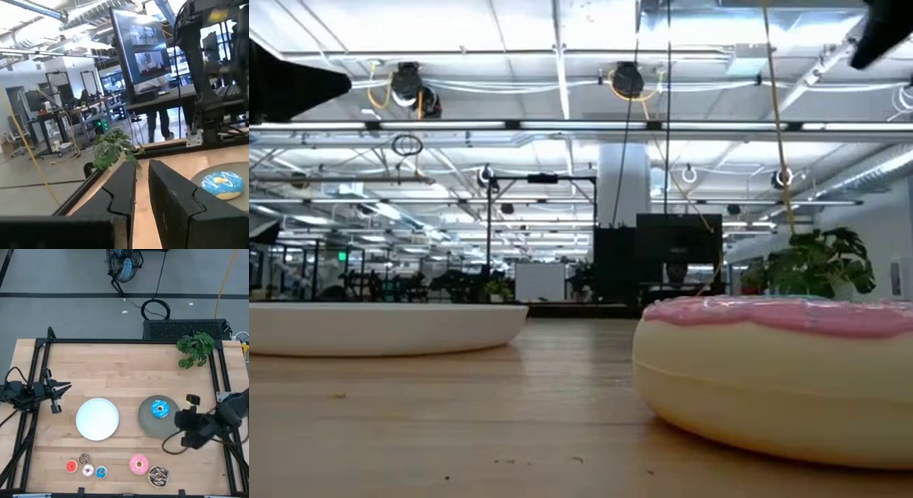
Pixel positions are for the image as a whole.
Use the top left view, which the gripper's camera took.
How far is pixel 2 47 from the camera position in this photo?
15.183 ft

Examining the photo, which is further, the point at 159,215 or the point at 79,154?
the point at 79,154

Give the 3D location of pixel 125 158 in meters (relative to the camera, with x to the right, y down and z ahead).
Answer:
(0.003, 0.106, 0.707)

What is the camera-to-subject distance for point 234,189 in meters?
0.440

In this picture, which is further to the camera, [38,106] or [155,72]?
[38,106]

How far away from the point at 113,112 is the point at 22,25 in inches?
102.08

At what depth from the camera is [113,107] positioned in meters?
4.712

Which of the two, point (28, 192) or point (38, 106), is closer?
point (28, 192)

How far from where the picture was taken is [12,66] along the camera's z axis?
487.1 centimetres

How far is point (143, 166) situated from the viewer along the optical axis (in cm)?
72.5

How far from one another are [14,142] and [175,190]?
570.4 centimetres

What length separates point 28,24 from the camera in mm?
4559

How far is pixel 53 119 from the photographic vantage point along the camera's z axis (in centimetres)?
434.5

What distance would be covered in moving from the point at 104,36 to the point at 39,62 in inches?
61.63

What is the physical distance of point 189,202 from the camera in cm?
6.5

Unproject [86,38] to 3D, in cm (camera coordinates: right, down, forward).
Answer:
(-86.8, -194.3, 503.5)

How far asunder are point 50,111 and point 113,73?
1.553m
